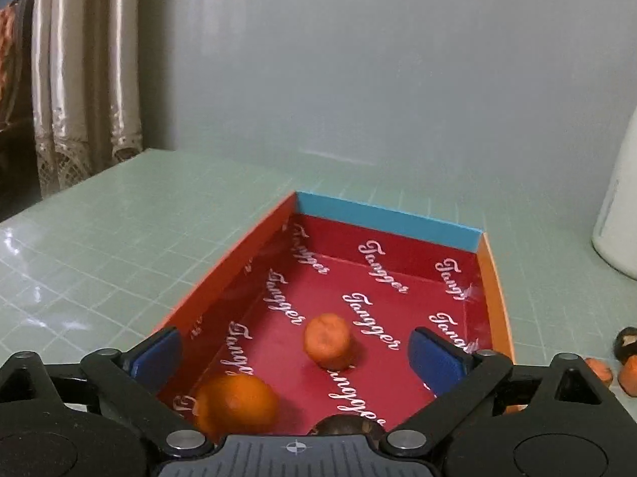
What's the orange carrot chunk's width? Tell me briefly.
In reality, the orange carrot chunk is 3.1 cm wide.
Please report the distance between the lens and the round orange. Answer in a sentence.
Measured from the camera, the round orange is 15.6 cm away.
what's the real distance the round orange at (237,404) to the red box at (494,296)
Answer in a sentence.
The direct distance between the round orange and the red box works out to 16.4 cm.
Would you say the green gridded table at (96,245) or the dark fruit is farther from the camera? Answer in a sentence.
From the camera's viewpoint, the farther of the green gridded table and the dark fruit is the green gridded table.
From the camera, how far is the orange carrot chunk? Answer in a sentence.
The camera sees the orange carrot chunk at a depth of 21.6 cm.
